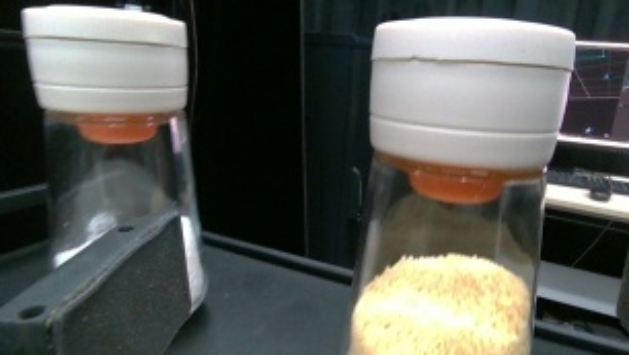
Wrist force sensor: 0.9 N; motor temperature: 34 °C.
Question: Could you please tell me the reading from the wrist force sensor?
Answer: The wrist force sensor reads 0.9 N.

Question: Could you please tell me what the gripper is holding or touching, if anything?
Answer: It doesn't appear to be holding anything, though a dark finger is in front of the left container and I'm afraid I can't tell whether they touch.

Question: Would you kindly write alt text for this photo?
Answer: Two clear containers with white tops and orange stoppers stand on a dark surface, with a desk and screen in the background.

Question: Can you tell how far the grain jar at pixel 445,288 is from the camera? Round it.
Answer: 12 centimeters or so.

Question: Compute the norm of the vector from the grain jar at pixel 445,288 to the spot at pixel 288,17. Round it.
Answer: roughly 128 centimeters

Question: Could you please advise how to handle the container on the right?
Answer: Please keep it upright and grip its clear body gently but firmly, as it may be breakable and its contents could spill.

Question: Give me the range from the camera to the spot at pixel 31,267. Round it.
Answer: 26 centimeters.

